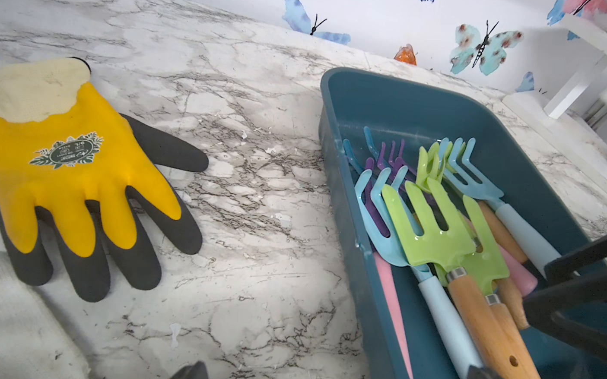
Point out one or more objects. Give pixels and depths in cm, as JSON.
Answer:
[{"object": "dark teal storage box", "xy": [423, 102], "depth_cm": 37.8}, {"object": "gardening glove", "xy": [68, 201], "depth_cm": 21.8}, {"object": "tabletop", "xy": [252, 62], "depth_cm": 43.9}]

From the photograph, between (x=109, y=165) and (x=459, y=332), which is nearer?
(x=459, y=332)

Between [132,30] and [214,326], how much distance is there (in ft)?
1.25

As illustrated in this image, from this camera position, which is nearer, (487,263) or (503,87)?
(487,263)

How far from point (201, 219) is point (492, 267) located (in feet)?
0.85

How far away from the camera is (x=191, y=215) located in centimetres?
24.0

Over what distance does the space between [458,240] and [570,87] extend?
55.0cm

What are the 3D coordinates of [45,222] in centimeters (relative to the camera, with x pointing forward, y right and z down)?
(21.8, -17.4, 2.2)

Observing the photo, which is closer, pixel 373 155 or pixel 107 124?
pixel 107 124

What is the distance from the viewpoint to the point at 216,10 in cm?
51.1

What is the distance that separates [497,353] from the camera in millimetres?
180

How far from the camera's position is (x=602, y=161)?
50.1cm

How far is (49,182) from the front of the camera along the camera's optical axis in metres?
0.23

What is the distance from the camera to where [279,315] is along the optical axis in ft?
0.71

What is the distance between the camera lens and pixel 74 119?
0.893ft

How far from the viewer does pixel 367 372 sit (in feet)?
0.67

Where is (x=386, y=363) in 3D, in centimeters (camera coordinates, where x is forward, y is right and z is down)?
(15.2, 4.7, 9.1)

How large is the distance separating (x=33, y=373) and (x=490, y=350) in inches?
10.97
